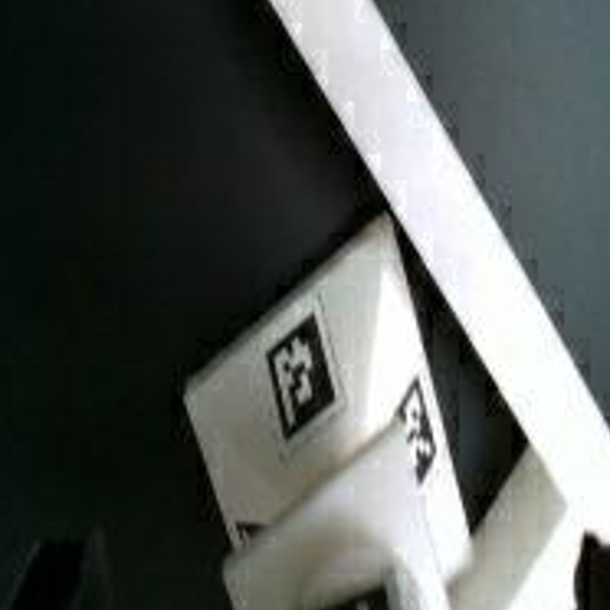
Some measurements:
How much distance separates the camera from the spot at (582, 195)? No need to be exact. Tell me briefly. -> The camera depth at the spot at (582, 195) is 195 mm.
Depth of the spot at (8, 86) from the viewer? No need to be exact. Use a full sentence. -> Looking through the camera, the spot at (8, 86) is about 179 mm away.
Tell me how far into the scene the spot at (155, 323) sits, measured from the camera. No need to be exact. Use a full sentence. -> The camera is separated from the spot at (155, 323) by 195 mm.
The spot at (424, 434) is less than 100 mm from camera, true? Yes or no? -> No
